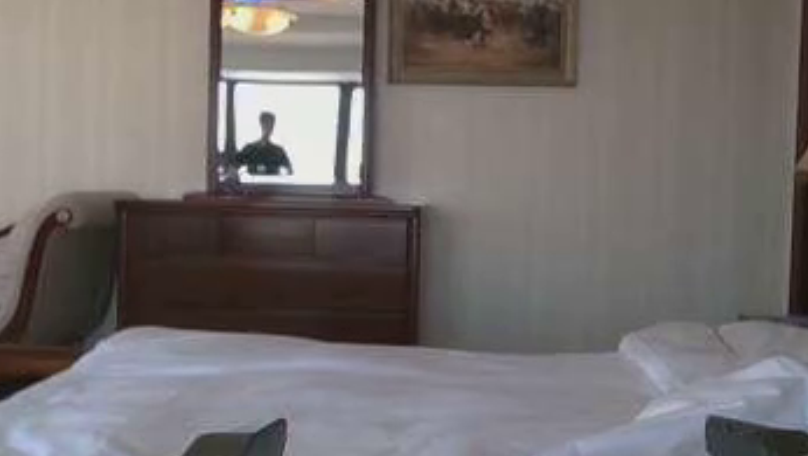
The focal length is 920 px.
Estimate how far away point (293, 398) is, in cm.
141.7
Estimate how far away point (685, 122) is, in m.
3.879
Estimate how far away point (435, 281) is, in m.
3.930
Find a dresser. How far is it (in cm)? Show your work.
Position in the image: (253, 265)
Opposite edges: (120, 270), (419, 270)
Size in the image = 419 - 120 = 299 px
Real size ≈ 113.2 cm
Depth = focal length × real size / size in the image = 920 × 113.2 / 299 = 348.3 cm
